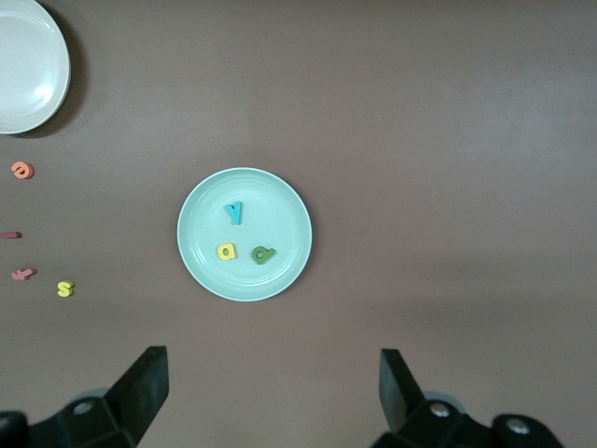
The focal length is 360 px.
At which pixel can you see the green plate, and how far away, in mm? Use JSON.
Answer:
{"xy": [284, 266], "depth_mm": 550}

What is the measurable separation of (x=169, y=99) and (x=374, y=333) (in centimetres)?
47.5

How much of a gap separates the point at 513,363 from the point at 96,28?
81.5cm

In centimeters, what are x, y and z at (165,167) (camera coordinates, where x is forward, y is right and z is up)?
(54.6, -20.5, 8.8)

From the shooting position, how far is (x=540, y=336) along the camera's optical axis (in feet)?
1.837

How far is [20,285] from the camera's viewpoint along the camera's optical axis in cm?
57.8

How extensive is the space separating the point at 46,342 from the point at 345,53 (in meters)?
0.658

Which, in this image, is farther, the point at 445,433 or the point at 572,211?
the point at 572,211

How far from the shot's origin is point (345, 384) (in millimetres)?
581

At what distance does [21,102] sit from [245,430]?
622 mm

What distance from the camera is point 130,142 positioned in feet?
1.780

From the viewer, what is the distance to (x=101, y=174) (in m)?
0.550

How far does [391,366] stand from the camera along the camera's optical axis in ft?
0.427

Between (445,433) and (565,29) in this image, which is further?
(565,29)

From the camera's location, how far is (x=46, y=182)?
0.555m

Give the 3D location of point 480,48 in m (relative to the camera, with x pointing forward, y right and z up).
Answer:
(0.509, 0.256, 0.253)

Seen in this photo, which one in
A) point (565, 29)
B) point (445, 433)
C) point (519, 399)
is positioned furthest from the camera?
point (519, 399)

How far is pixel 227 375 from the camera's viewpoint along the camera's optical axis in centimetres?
58.7
